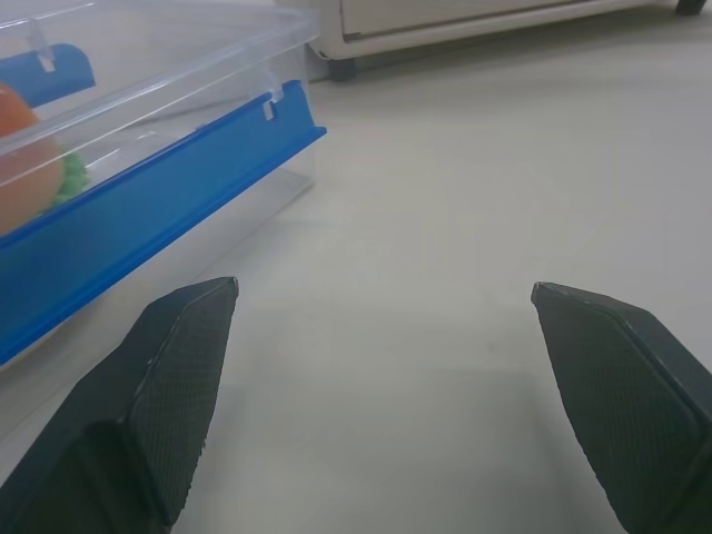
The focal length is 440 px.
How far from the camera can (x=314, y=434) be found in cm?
10.4

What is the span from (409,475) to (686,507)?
0.166ft

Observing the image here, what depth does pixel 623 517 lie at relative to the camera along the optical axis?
68mm

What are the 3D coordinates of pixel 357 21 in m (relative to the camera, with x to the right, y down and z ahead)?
(0.001, -0.134, 0.236)

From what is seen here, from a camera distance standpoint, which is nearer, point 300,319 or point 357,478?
point 357,478

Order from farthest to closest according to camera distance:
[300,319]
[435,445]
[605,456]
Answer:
[300,319]
[435,445]
[605,456]

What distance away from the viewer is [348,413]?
10.8cm

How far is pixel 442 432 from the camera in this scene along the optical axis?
3.94 inches

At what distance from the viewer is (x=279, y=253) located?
0.526ft

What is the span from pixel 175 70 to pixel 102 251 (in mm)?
53

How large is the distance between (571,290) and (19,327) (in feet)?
0.39

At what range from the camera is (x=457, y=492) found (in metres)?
0.09

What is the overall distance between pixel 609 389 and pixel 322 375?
0.223 ft

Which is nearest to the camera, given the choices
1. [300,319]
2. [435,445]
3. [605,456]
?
[605,456]

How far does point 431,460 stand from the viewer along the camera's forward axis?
0.10 metres

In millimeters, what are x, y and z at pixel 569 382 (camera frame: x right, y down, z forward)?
(40, 22, 83)

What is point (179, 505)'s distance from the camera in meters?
0.07

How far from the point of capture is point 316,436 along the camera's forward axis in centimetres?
10.4

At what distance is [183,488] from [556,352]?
2.84 inches

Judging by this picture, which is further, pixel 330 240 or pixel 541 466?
pixel 330 240

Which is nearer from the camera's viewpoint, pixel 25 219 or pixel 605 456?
pixel 605 456

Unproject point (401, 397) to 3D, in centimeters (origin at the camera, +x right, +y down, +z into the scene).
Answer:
(1.1, 3.2, 10.9)

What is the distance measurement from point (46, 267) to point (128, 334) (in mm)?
50
